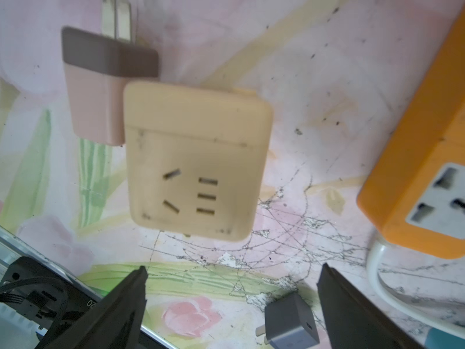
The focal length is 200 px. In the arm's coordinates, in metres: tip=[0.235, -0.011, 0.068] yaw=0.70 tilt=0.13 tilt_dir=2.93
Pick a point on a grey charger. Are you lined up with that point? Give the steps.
Grey charger: pixel (290, 323)
Spot straight below the gripper: (239, 215)
Error right in the image ≈ 0.041 m
Error up in the image ≈ -0.077 m
Image right, in the arm's axes = (cos(yaw), sin(yaw)) = (cos(0.70), sin(0.70)) = (0.765, 0.644)
Image up, in the arm's axes = (-sin(yaw), cos(yaw)) = (-0.644, 0.765)
Move = error right × image right + error up × image up = 0.041 × (0.765, 0.644) + (-0.077) × (-0.644, 0.765) = (0.081, -0.033) m
Target = tip + move = (0.235, -0.011) + (0.081, -0.033) = (0.316, -0.044) m
Length of the move = √(0.081² + (-0.033)²) = 0.087 m
Lined up (within 0.02 m)? 0.087 ≥ 0.02, so no
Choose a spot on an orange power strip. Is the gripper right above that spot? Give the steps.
Orange power strip: pixel (429, 169)
Spot straight below the gripper: (239, 215)
Error right in the image ≈ 0.089 m
Error up in the image ≈ 0.049 m
Image right, in the arm's axes = (cos(yaw), sin(yaw)) = (cos(0.70), sin(0.70)) = (0.765, 0.644)
Image up, in the arm's axes = (-sin(yaw), cos(yaw)) = (-0.644, 0.765)
Move = error right × image right + error up × image up = 0.089 × (0.765, 0.644) + 0.049 × (-0.644, 0.765) = (0.037, 0.095) m
Target = tip + move = (0.235, -0.011) + (0.037, 0.095) = (0.272, 0.084) m
Length of the move = √(0.037² + 0.095²) = 0.102 m
Lined up (within 0.02 m)? 0.102 ≥ 0.02, so no
